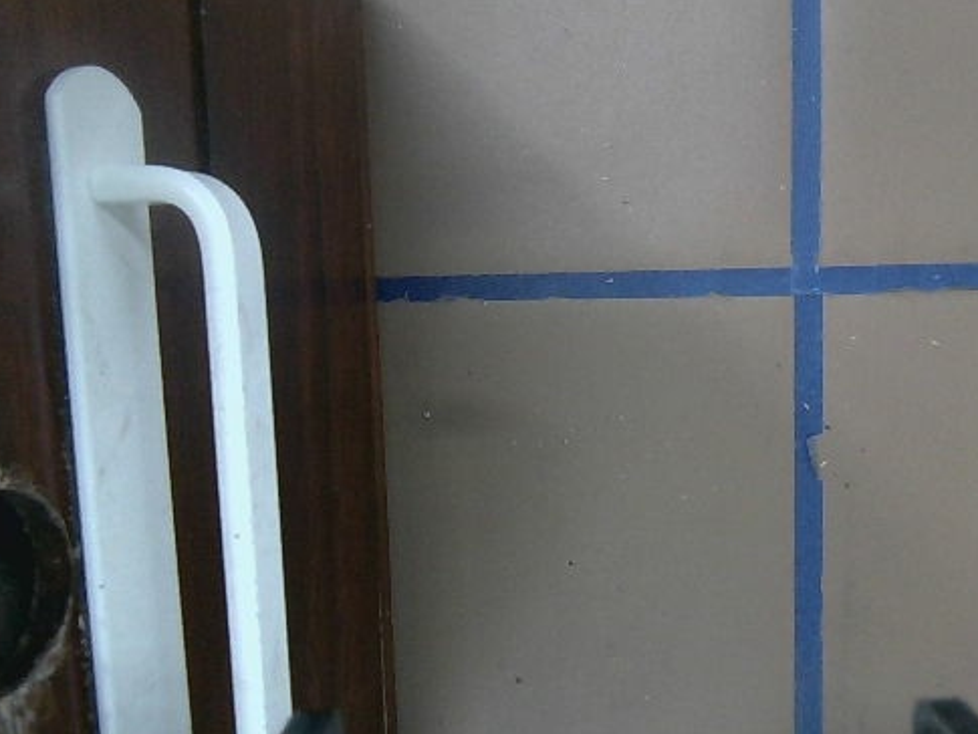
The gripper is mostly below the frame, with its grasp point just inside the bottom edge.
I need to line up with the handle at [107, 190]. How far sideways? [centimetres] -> left by 10.3 cm
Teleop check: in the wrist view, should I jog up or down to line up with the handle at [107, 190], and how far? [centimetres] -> up by 9.4 cm
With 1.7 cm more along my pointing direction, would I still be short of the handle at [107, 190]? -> yes
